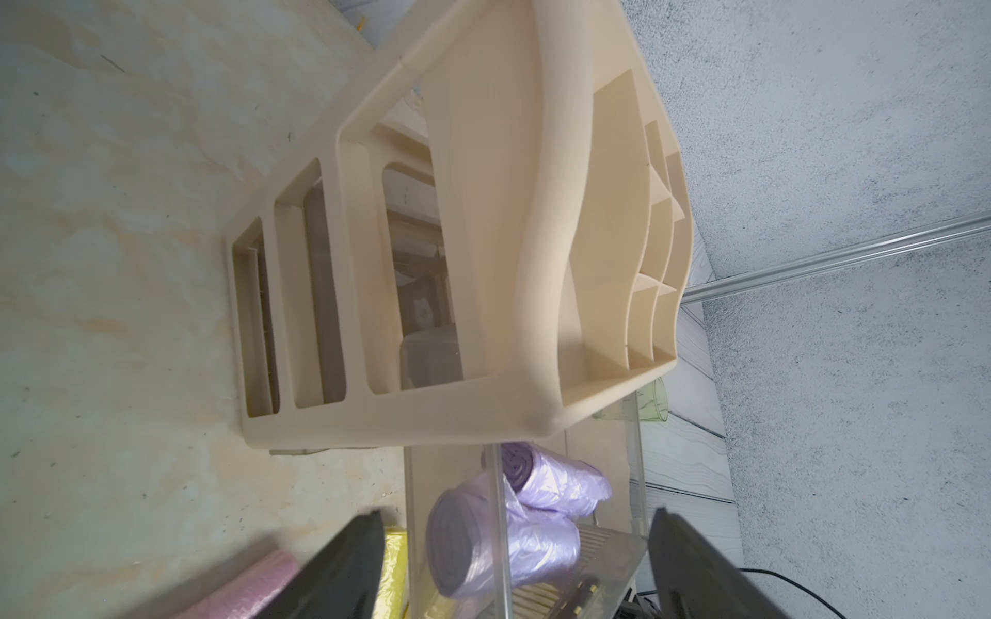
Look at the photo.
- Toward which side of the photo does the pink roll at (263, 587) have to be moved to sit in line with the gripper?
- right
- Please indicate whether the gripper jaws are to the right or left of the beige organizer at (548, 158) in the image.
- left
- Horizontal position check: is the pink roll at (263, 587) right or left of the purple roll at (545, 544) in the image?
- left
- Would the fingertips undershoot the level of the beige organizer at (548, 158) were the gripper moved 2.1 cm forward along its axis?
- yes
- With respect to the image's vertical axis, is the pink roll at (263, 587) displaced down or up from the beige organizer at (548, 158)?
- down
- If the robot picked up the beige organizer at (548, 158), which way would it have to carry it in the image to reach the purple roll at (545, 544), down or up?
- down
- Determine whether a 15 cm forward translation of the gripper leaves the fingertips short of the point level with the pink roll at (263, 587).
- no
